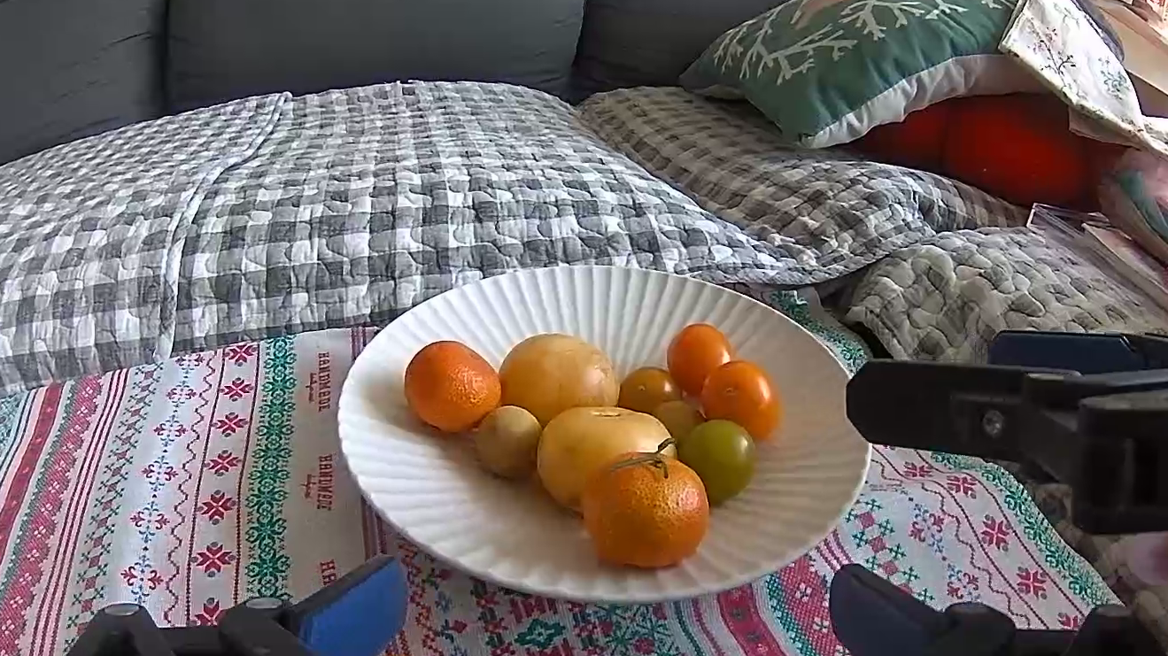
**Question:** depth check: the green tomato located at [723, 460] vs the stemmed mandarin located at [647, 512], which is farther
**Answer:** That's the green tomato.

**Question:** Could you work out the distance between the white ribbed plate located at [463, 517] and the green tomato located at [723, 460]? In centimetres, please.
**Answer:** ~9.3cm

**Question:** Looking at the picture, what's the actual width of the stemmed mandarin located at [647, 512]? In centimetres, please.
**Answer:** About 3.8cm.

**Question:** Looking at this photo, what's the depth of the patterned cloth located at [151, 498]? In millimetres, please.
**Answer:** It's 231mm away.

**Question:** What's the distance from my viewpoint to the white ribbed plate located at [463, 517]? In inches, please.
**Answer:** Roughly 8.6in from the viewpoint.

